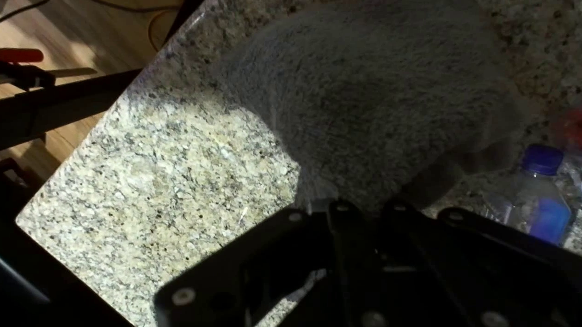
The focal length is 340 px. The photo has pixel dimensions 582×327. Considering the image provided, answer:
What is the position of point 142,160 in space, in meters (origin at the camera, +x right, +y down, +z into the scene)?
(-0.189, -0.004, 0.434)

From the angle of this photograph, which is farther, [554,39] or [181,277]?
[554,39]

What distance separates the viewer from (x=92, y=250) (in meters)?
0.500

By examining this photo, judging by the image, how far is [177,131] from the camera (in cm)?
41.3

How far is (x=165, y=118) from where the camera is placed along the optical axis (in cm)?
40.9

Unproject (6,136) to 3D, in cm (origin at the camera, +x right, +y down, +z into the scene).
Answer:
(-53.9, -5.0, 64.7)

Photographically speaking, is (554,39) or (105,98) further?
(105,98)

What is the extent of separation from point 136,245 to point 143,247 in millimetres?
11

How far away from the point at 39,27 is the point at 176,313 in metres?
1.634

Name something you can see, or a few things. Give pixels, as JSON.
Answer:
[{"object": "fuzzy grey towel", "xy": [374, 89]}]

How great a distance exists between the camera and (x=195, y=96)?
0.394 meters

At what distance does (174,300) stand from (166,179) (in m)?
0.381

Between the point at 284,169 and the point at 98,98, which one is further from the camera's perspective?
the point at 98,98

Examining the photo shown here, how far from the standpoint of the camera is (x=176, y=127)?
0.411 m

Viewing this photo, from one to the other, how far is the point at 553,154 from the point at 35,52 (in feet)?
2.343

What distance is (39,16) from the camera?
128.9 cm

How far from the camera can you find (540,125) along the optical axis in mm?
352

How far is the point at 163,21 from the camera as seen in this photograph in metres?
1.236
